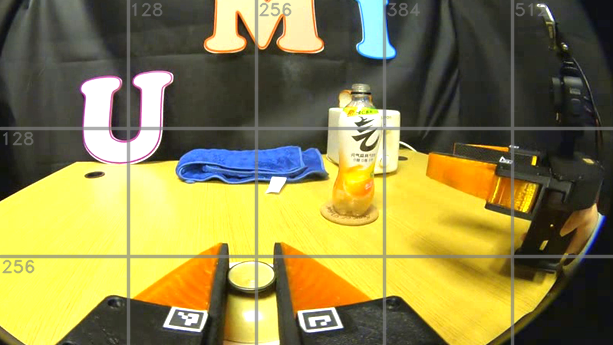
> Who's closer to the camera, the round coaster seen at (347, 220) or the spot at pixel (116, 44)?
round coaster seen at (347, 220)
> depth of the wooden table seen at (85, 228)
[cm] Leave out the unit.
22.7
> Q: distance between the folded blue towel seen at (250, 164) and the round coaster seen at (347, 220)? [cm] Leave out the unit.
28.5
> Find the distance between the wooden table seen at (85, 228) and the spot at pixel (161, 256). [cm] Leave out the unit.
13.7
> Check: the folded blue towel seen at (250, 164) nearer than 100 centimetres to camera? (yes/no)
yes
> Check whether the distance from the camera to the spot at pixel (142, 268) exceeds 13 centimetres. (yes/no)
yes
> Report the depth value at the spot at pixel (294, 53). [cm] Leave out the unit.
64.3
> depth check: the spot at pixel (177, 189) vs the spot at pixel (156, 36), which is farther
spot at pixel (156, 36)
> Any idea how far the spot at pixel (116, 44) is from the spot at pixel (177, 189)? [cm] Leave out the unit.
55.7
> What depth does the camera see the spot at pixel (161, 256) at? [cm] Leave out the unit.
22.6
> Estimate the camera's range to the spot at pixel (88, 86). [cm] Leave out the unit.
47.7
